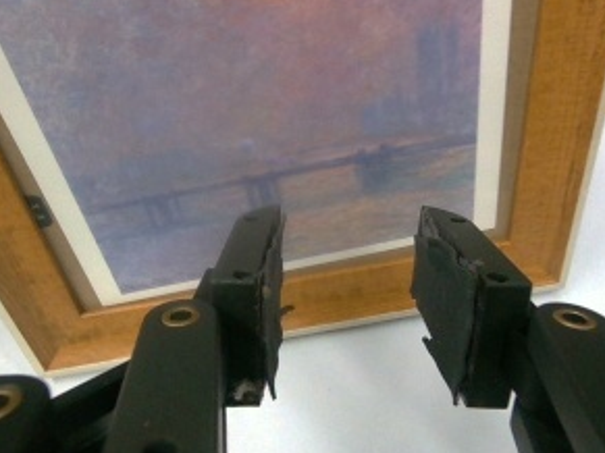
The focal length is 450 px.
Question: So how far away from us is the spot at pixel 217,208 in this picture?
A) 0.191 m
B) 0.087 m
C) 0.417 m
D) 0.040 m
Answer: A

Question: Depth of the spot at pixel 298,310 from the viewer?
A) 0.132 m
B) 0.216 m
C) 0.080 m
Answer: B

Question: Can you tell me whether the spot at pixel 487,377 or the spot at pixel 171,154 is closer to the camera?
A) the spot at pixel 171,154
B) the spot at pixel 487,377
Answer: B

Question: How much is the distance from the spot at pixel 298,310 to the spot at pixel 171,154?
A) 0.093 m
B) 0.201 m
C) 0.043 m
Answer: A

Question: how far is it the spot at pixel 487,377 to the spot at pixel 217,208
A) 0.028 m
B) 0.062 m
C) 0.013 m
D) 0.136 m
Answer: D

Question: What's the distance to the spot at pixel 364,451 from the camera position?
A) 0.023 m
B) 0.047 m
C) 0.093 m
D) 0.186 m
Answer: D

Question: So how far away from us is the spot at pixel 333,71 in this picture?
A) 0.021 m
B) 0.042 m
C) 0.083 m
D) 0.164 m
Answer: D

